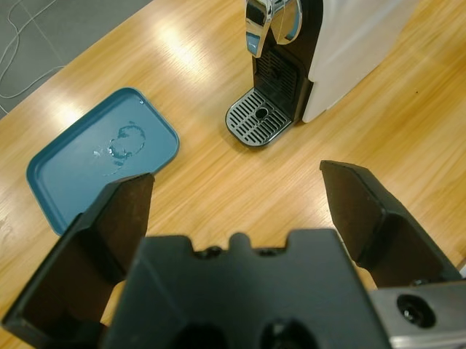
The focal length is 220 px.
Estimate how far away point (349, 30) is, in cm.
19.2
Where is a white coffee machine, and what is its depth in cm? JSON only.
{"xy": [349, 36], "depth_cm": 20.3}
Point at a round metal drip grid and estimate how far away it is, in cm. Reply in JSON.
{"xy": [258, 116], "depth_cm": 32.0}
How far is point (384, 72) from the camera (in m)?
0.34
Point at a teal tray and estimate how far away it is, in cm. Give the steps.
Pixel: (66, 182)
Opposite edges: (39, 205), (159, 114)
Apparent span = sqrt((159 - 39)^2 + (205 - 114)^2) = 151 px
True span: about 23.9 cm
Depth = focal length * true span / apparent span = 220 * 23.9 / 151 = 34.8 cm
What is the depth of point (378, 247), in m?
0.08
